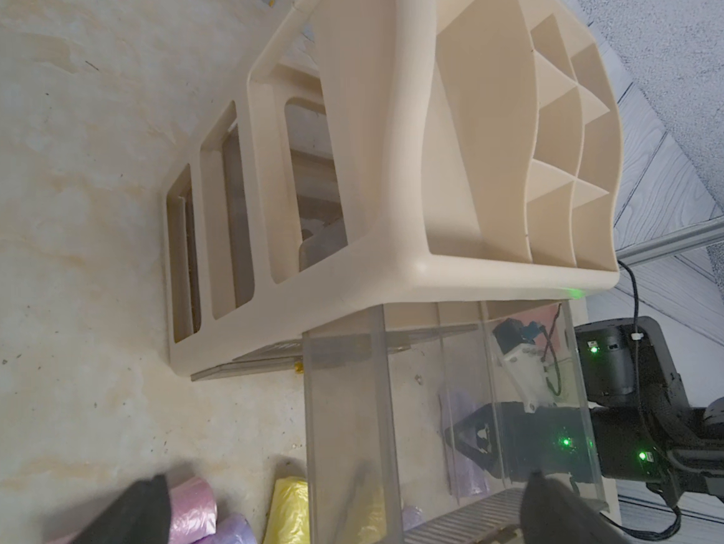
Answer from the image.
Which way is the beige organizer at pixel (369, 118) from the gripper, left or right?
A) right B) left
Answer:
A) right
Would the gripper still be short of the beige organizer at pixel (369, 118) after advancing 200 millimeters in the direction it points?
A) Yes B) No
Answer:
B) No
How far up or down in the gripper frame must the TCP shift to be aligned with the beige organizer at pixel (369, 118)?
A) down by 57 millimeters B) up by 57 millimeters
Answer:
B) up by 57 millimeters
